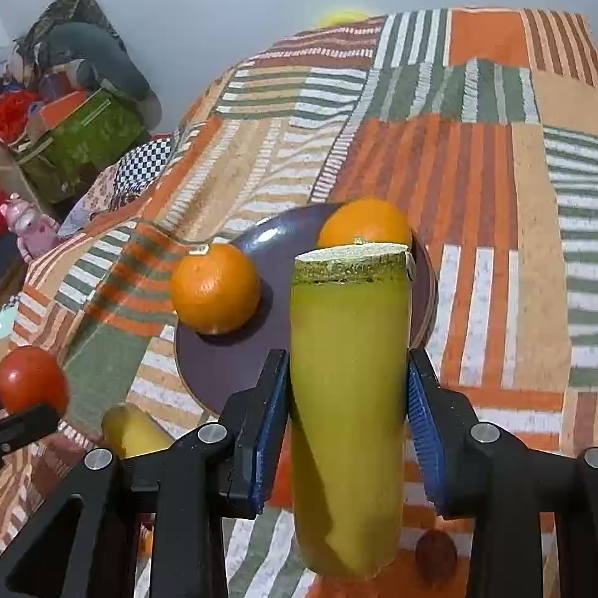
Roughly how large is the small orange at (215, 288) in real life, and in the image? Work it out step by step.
Actual size: about 6.3 cm
Edge pixels: (203, 246), (227, 331)
Size in the image = sqrt((227 - 203)^2 + (331 - 246)^2) = 88 px
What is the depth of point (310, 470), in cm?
9.8
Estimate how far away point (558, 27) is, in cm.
43.8
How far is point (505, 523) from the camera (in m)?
0.050
